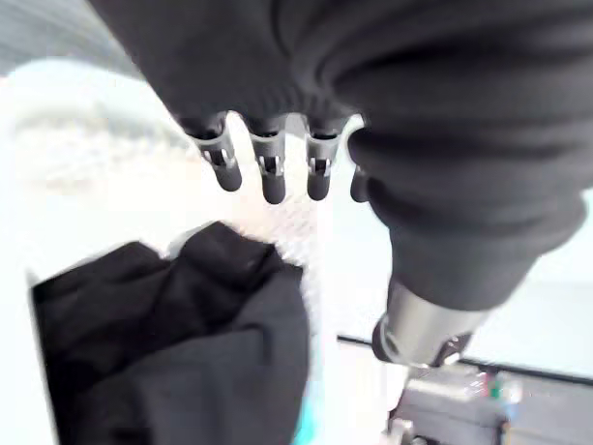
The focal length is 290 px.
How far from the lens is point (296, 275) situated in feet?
0.684

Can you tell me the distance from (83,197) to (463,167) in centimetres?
20.5

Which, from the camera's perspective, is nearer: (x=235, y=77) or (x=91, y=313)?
(x=235, y=77)

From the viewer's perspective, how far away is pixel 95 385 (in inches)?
4.51

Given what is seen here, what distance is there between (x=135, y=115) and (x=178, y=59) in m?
0.122

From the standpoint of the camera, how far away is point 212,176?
0.853 ft

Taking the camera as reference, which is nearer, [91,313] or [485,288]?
[485,288]

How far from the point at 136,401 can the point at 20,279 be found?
0.249ft

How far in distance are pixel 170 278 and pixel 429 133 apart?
0.607ft

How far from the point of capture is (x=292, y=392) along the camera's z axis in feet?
0.488

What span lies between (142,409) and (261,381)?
0.172ft

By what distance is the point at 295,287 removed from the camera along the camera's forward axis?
192 mm

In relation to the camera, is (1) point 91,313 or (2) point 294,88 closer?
(2) point 294,88

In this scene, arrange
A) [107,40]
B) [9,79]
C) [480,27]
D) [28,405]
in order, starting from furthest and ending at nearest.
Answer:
[107,40] > [9,79] > [28,405] > [480,27]

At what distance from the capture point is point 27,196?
15.6 centimetres

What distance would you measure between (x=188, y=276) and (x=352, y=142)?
6.55 inches

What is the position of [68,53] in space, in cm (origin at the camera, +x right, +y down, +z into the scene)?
(-41.6, -30.7, 55.3)

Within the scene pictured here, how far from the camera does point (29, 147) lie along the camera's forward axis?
0.145m

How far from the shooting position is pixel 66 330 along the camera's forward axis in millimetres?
139

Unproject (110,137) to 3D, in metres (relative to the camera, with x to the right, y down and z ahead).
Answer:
(-0.109, -0.049, 0.176)

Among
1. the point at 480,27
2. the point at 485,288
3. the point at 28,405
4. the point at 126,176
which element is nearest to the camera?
the point at 480,27

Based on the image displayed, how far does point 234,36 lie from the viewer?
0.063 metres

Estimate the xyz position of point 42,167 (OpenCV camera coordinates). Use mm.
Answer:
(-131, -28, 155)
